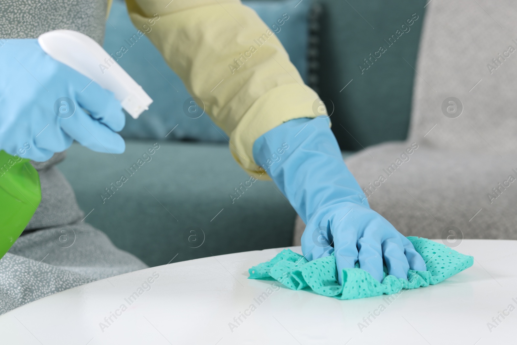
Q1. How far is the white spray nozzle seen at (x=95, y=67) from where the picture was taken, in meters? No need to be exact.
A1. The camera is 0.67m from the white spray nozzle seen at (x=95, y=67).

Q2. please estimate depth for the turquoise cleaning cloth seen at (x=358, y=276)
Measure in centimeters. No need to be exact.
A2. That's 69cm.

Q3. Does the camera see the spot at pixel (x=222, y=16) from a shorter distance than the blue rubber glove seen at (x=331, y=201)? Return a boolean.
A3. false

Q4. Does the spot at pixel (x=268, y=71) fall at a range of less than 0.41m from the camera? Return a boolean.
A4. false

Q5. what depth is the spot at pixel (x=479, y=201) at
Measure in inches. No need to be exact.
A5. The spot at pixel (x=479, y=201) sits about 49in away.

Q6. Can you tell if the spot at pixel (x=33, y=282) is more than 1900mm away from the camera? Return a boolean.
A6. false

